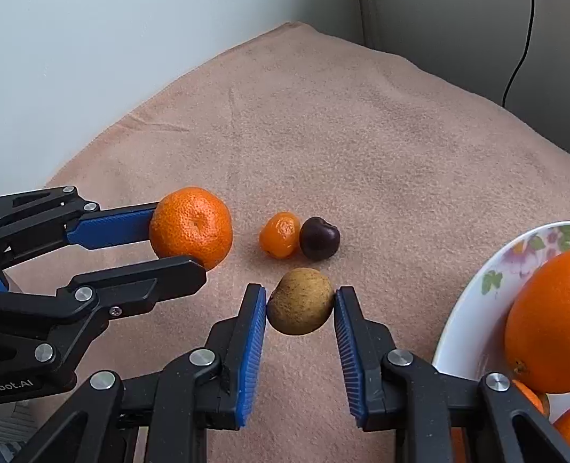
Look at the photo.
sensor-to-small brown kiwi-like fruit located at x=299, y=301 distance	11 centimetres
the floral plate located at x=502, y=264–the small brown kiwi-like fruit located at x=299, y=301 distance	10 centimetres
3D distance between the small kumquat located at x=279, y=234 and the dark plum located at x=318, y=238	2 centimetres
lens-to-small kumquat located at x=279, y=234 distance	19 centimetres
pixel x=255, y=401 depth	15 centimetres
